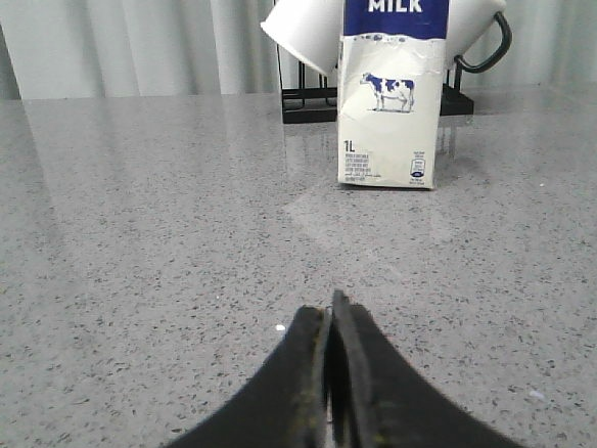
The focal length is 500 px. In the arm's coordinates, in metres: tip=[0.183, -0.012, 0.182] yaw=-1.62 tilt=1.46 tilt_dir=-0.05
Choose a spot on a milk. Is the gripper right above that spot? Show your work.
Milk: at (392, 56)
Spot straight below the gripper: below the picture
Gap right in the picture ≈ 0.047 m
Gap up in the picture ≈ 0.270 m
Picture right, in the arm's axes = (cos(yaw), sin(yaw)) = (cos(-1.62), sin(-1.62)) = (-0.049, -0.999)
Picture up, in the arm's axes = (-sin(yaw), cos(yaw)) = (0.999, -0.049)
Move = gap right × picture right + gap up × picture up = 0.047 × (-0.049, -0.999) + 0.270 × (0.999, -0.049) = (0.267, -0.060) m
New position = tip + move = (0.183, -0.012) + (0.267, -0.060) = (0.450, -0.072) m
Distance to move = √(0.267² + (-0.060)²) = 0.274 m
Lined up (within 0.02 m)? 0.274 ≥ 0.02, so no
